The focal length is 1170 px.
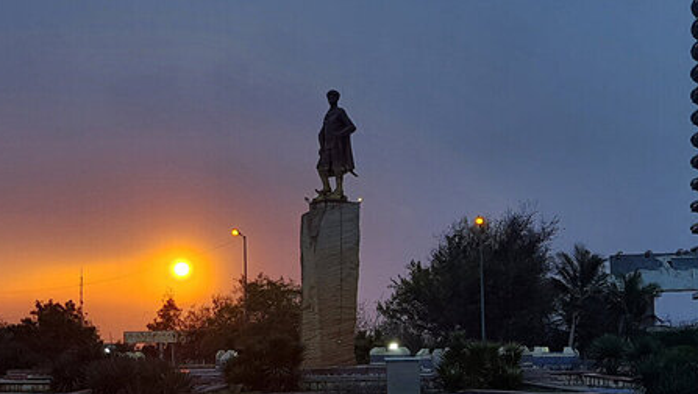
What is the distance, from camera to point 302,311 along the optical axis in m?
36.7

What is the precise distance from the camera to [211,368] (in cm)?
6351

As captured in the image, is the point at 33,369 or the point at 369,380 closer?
the point at 369,380

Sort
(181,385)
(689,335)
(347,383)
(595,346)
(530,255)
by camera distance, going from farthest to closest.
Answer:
(530,255) → (689,335) → (595,346) → (347,383) → (181,385)

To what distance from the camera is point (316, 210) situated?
36.6 metres

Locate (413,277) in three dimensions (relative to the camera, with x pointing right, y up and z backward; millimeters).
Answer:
(4268, -5378, -78397)

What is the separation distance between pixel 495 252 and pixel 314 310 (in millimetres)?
39756

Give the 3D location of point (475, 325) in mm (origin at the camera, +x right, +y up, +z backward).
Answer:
(7452, -7608, -69358)

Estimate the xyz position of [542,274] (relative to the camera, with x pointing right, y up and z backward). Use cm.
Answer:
(1202, -482, -7338)

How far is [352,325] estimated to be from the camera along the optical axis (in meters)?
36.5

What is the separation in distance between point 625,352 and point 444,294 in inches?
1209

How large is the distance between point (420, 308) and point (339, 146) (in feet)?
132

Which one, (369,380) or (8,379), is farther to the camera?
(8,379)

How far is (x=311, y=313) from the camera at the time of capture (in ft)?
119

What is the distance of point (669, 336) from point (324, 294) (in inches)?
1150

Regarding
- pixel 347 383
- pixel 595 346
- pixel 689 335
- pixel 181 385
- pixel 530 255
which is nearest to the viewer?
pixel 181 385

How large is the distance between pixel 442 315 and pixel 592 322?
10445 mm

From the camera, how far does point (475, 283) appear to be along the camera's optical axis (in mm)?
69619

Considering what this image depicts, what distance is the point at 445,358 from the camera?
3536 centimetres

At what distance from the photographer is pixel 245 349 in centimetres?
3464

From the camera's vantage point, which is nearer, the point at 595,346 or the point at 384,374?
the point at 384,374

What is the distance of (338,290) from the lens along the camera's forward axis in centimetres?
3634

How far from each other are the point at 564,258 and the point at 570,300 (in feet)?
9.22
